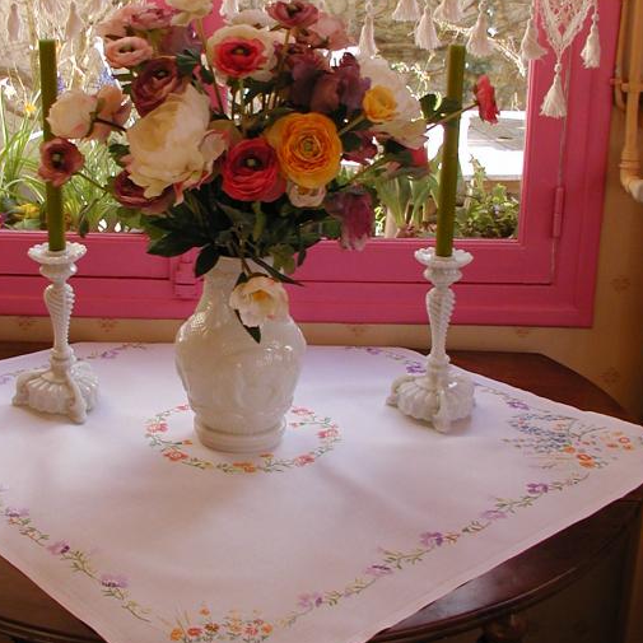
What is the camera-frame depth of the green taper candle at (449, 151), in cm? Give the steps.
Opposite edges: (458, 45), (443, 258)
Physical size across the view ≈ 28.2 cm
Apparent size = √((458 - 443)² + (258 - 45)²) = 214 px
Focal length ≈ 1020 px
Depth = focal length × physical size / apparent size = 1020 × 28.2 / 214 = 134.4 cm
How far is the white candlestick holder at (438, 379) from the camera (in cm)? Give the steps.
Opposite edges: (459, 250), (426, 425)
Physical size across the view ≈ 25.2 cm
Apparent size = √((459 - 426)² + (425 - 250)²) = 178 px
Depth = focal length × physical size / apparent size = 1020 × 25.2 / 178 = 144.4 cm
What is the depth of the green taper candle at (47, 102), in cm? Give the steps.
Opposite edges: (47, 39), (57, 251)
Physical size across the view ≈ 27.9 cm
Apparent size = √((57 - 47)² + (251 - 39)²) = 212 px
Depth = focal length × physical size / apparent size = 1020 × 27.9 / 212 = 134.2 cm
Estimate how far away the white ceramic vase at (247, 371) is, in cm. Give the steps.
Opposite edges: (238, 263), (240, 457)
Physical size across the view ≈ 24.8 cm
Apparent size = √((240 - 238)² + (457 - 263)²) = 194 px
Depth = focal length × physical size / apparent size = 1020 × 24.8 / 194 = 130.4 cm
